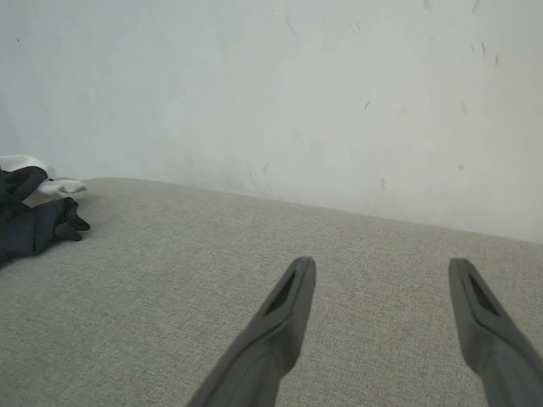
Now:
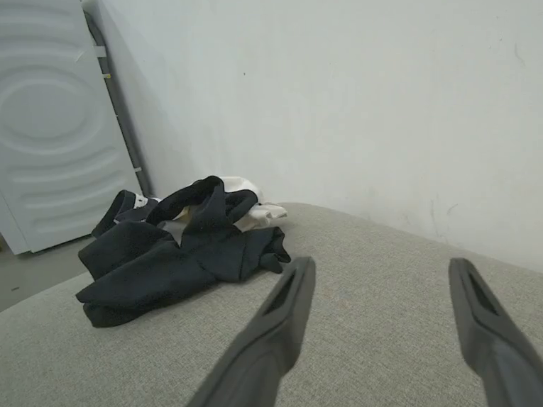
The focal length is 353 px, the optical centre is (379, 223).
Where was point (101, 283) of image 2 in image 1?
out of view
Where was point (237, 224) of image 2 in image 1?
[26, 202]
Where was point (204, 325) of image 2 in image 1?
[0, 294]
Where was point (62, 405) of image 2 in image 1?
out of view
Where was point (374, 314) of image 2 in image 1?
[174, 256]
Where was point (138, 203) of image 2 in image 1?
out of view
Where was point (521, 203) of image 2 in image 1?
[318, 154]
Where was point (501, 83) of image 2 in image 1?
[283, 50]
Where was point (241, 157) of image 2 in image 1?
[34, 137]
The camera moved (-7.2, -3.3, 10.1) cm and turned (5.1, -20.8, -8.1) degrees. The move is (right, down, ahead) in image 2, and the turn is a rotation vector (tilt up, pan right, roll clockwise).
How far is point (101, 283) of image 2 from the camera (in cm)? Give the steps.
Same point in image 1: out of view, so can't triangulate
Estimated depth ≈ 31.9 cm
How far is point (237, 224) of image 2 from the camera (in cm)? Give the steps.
Same point in image 1: (26, 202)
Lens distortion: too large to triangulate
Estimated depth ≈ 43.6 cm
